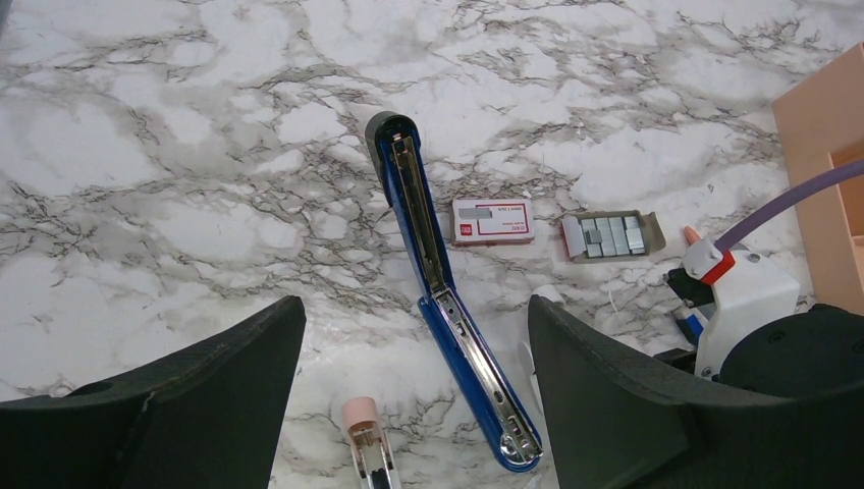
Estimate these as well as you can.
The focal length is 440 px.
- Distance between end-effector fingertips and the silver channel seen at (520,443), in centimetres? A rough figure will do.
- From the end effector fingertips to the silver channel seen at (520,443) it is 23 cm.
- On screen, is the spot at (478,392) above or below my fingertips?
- The spot at (478,392) appears below the fingertips in the image.
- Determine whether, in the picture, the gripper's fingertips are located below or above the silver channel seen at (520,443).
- The gripper's fingertips appear above the silver channel seen at (520,443) in the picture.
